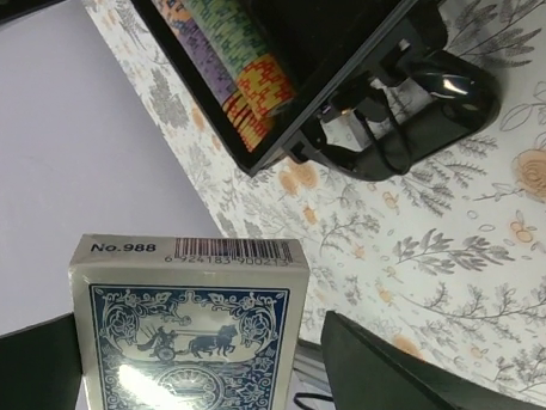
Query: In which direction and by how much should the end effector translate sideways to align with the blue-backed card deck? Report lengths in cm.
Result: left by 0.5 cm
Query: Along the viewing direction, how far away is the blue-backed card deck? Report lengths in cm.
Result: 13.3 cm
